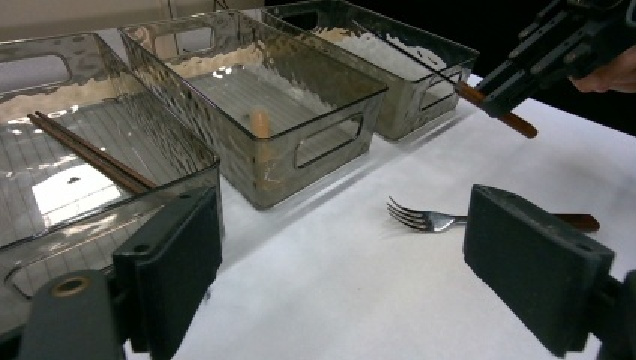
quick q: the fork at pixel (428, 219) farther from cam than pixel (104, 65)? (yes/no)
no
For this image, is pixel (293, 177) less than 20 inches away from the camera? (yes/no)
yes
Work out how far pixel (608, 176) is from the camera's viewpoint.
36.9 centimeters
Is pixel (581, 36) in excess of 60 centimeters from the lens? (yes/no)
no
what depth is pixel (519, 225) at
7.6 centimeters
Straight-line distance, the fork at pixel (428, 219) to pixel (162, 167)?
24.7 centimeters
